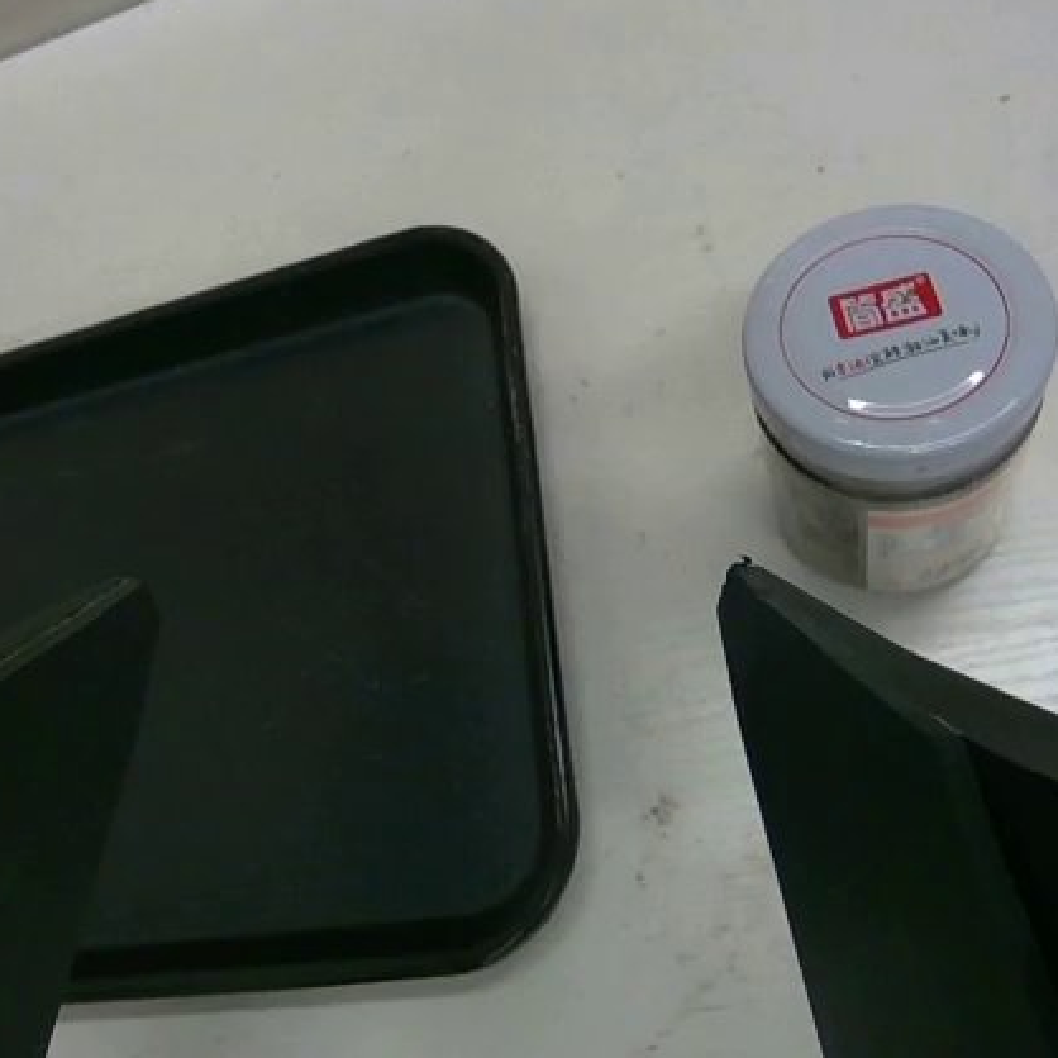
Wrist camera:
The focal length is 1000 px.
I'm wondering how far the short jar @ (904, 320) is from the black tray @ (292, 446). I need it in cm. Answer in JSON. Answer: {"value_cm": 22.5}
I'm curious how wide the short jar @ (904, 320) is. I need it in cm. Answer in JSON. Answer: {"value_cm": 5.7}
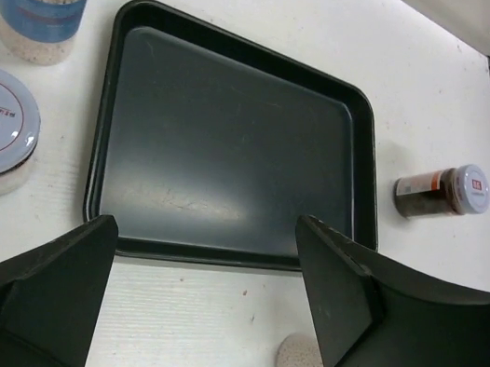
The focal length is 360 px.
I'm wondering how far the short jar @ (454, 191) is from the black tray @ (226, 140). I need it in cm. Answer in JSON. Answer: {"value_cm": 28.6}
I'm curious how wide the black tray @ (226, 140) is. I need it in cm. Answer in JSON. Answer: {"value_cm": 23.7}
